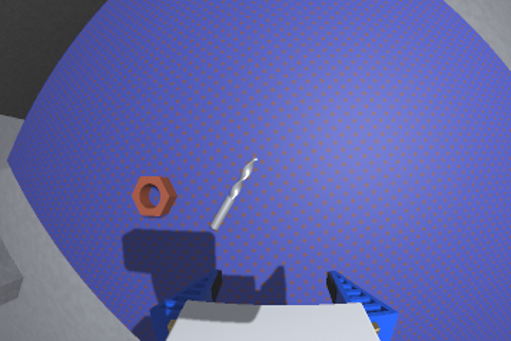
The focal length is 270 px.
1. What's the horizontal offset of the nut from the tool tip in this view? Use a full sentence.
The lateral move that lines the hand up with the nut is 135 mm left.
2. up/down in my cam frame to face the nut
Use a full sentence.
For the jaws to point directly at the nut, the camera frame direction is up.
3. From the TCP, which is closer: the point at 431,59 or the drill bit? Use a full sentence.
Relative to the fingertips, the closer of the point at 431,59 and the drill bit is the drill bit.
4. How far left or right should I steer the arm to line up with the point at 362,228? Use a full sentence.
The off-center distance of the point at 362,228 from the gripper centerline is 87 mm right.
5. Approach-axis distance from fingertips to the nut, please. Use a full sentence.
The fingertips would come level with the nut after a forward move of 100 mm.
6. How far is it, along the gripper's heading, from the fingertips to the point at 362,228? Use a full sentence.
Only counting the approach direction, the point at 362,228 is forward of the fingertip plane by 97 mm.
